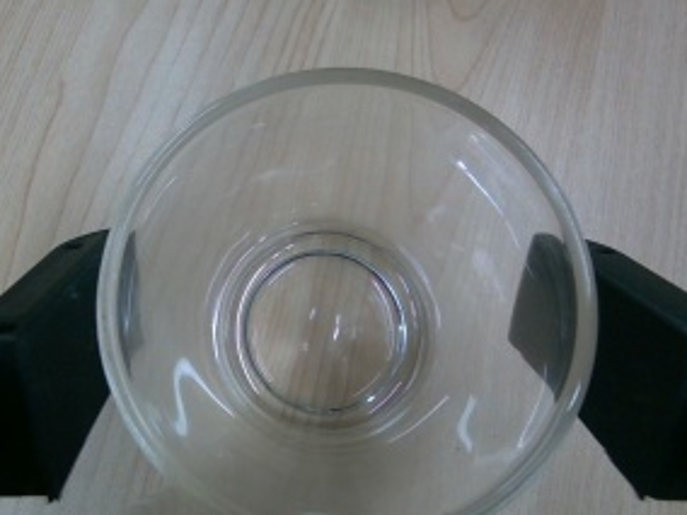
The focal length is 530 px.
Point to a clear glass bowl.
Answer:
(337, 172)

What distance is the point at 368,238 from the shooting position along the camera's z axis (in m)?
0.163

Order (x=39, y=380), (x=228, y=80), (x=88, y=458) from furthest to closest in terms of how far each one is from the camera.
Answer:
(x=228, y=80)
(x=88, y=458)
(x=39, y=380)

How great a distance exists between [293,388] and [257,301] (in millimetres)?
28

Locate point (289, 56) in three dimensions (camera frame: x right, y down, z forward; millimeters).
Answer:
(-19, -69, 178)

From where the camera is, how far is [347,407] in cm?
15.3

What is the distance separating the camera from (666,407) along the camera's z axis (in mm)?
76

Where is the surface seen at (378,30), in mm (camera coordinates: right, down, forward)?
(12, -79, 183)

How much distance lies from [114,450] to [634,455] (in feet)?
0.431

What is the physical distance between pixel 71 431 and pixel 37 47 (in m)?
0.156

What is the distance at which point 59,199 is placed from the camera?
162mm

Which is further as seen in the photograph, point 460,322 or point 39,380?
point 460,322

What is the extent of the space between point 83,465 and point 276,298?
7.5cm

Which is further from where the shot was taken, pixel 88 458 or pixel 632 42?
pixel 632 42

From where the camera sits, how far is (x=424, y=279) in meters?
0.159

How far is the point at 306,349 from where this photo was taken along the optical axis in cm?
15.9

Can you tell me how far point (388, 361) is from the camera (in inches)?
6.23

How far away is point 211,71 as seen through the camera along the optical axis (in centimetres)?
17.5
